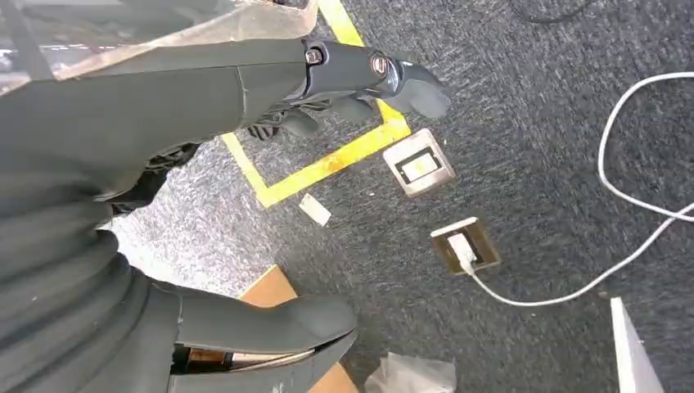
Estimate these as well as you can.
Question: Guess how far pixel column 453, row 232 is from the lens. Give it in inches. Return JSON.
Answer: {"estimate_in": 29.5}

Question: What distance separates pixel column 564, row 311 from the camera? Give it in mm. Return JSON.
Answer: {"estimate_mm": 710}

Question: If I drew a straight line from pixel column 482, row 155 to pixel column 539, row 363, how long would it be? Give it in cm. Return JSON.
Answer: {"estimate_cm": 50.6}

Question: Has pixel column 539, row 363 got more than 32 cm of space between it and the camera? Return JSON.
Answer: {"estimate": true}

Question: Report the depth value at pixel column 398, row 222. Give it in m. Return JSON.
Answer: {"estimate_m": 0.803}

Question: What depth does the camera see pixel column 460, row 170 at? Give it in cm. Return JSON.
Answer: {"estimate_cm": 68.9}

